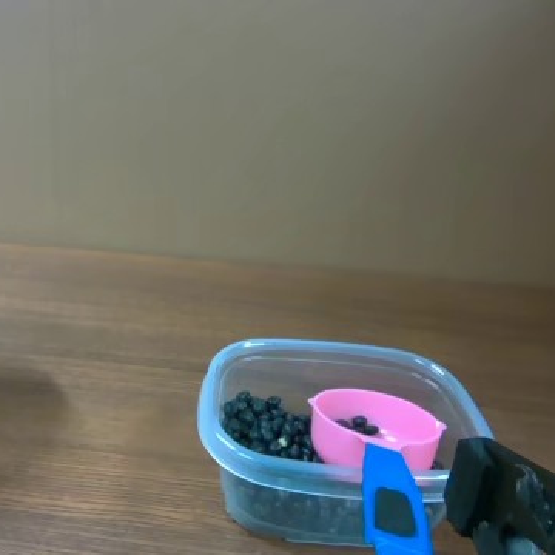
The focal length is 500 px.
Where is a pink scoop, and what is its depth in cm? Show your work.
Location: (338, 446)
Edges: (312, 425), (441, 432)
Apparent span = sqrt((441 - 312)**2 + (432 - 425)**2) = 129 px
True span ~ 7.2 cm
Distance = focal length * true span / apparent span = 500 * 7.2 / 129 = 27.9 cm
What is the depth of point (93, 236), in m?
0.634
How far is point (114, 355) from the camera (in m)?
0.434
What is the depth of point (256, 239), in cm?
62.7
